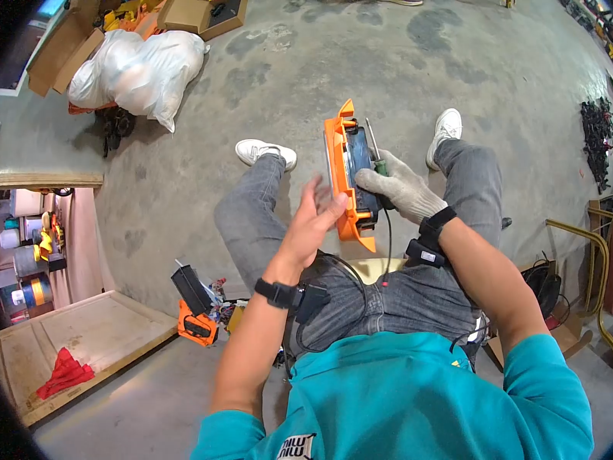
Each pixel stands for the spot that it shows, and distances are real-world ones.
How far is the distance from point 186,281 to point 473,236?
92.6 cm

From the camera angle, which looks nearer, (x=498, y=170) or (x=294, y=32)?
(x=498, y=170)

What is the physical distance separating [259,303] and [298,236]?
10.7 centimetres

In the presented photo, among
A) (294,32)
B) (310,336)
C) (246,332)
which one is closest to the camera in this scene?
(246,332)

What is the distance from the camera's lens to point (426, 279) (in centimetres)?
35.7

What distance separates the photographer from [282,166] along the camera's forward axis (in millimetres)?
721

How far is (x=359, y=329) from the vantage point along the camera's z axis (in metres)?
0.335

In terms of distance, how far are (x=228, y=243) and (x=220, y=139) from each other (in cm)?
60.4

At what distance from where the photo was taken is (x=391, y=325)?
1.058ft

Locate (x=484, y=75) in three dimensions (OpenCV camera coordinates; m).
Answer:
(0.637, -0.570, 0.532)

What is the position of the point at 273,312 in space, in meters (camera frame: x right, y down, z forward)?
(-0.046, 0.114, 0.309)

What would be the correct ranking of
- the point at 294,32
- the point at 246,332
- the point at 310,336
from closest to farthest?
1. the point at 246,332
2. the point at 310,336
3. the point at 294,32

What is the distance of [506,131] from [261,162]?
852mm

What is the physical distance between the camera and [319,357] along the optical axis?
1.121 ft

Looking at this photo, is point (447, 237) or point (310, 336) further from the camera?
point (310, 336)

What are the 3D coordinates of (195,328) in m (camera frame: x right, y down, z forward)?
(-0.523, 0.454, 0.941)

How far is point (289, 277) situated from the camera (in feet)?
1.064

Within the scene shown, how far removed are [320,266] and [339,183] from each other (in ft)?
0.558

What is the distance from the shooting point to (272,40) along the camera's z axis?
0.730 meters

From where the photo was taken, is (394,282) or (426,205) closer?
(426,205)

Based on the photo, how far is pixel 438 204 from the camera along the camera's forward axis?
1.041 ft

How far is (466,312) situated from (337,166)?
328 mm

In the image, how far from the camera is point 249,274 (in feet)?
1.399
